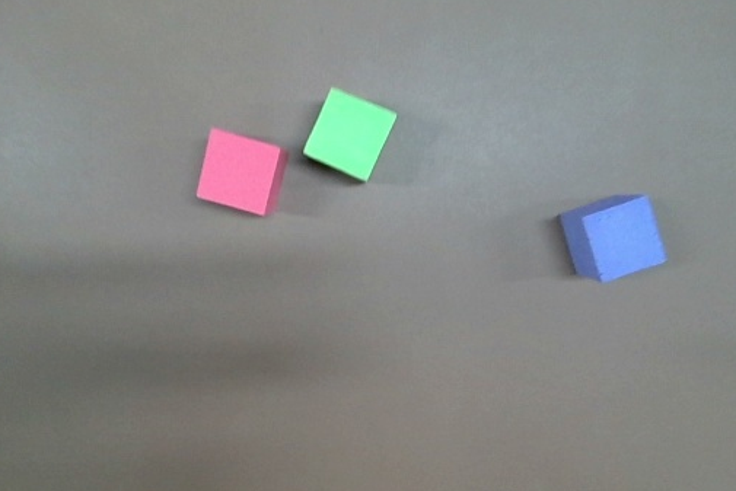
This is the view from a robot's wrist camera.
Sweeping across the image from its right edge, which of the purple block at pixel [611, 233] or the green block at pixel [346, 142] would the gripper draw level with first?

The purple block.

If the arm must stay on the far side of the purple block at pixel [611, 233] from the green block at pixel [346, 142], which side of the purple block at pixel [611, 233] should it be on, left or right?

Right.

Pulling a blind down over this picture from the top, which disappears first: the green block at pixel [346, 142] or the purple block at pixel [611, 233]?

The green block.

A crop window starts centred on the image; to move it farther from the deep pink block at pixel [242, 168], should it slide right or left?

Right.

